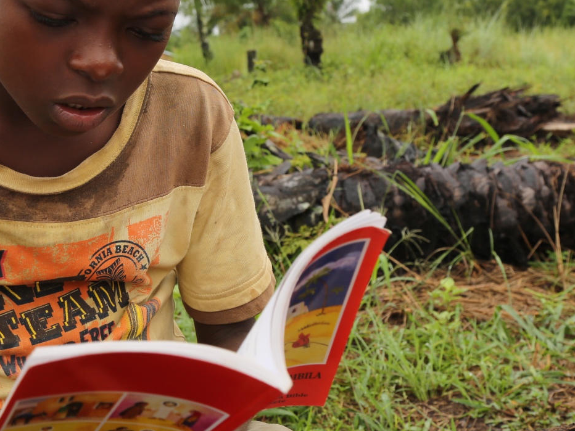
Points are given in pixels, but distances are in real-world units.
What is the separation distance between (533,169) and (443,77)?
5.62 m

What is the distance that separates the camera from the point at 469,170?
9.71ft

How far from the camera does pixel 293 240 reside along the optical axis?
2.56 m

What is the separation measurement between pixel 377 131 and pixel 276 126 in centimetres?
67

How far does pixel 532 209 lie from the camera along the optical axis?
9.55 ft

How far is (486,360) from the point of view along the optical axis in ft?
7.08

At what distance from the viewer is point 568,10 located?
2353cm

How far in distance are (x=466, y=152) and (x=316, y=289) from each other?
323cm

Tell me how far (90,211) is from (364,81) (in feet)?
25.1

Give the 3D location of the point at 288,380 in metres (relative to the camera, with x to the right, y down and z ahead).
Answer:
(0.00, 0.14, 0.65)

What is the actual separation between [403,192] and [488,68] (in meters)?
7.91

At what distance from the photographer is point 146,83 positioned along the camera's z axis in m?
1.18

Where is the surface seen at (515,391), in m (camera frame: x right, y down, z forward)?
(0.61, 0.47, 2.07)

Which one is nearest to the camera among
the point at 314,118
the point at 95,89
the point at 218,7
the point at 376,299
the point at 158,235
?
the point at 95,89

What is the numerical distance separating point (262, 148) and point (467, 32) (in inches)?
357

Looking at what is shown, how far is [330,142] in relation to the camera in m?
3.83

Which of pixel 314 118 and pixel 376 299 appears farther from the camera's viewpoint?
pixel 314 118

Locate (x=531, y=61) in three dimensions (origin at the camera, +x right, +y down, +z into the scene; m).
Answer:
(3.42, -2.20, 10.49)

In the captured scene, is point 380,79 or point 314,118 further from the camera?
point 380,79

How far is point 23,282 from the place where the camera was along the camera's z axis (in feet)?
3.55

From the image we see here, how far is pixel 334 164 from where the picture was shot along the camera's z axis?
9.08 ft

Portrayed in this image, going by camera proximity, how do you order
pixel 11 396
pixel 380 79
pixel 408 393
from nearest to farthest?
1. pixel 11 396
2. pixel 408 393
3. pixel 380 79

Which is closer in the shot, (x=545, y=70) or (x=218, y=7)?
(x=545, y=70)
